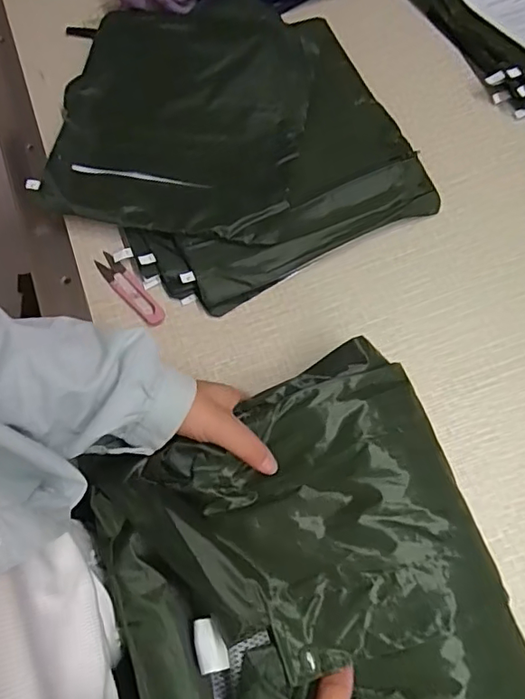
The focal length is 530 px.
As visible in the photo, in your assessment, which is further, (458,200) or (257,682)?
(458,200)

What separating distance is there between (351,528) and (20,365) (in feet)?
0.835

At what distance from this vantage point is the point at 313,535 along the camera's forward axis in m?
0.395

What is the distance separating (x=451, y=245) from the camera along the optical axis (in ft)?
1.827

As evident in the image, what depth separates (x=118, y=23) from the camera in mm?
626

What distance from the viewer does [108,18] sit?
24.89 inches

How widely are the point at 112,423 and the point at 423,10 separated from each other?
63.1cm

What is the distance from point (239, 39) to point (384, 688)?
2.139 feet

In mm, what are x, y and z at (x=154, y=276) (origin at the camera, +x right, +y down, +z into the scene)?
(-111, -75, 532)

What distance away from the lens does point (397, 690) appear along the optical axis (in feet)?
1.211

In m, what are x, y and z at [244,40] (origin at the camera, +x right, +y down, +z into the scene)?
(-0.024, -0.370, 0.619)

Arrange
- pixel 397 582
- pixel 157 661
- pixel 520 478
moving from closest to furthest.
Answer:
pixel 157 661 → pixel 397 582 → pixel 520 478

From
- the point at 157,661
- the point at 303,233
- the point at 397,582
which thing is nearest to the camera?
the point at 157,661

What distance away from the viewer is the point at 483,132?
611mm

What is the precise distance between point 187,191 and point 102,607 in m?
0.388

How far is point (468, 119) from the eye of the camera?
61.8 cm

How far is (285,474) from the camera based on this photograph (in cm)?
41.2

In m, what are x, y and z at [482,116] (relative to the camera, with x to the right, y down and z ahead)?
(0.248, -0.269, 0.619)

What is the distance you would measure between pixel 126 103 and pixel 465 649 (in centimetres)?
60.1

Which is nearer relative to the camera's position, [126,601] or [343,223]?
[126,601]

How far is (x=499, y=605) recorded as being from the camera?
39.6cm

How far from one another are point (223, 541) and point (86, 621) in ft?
0.387

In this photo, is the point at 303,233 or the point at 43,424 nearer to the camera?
the point at 43,424
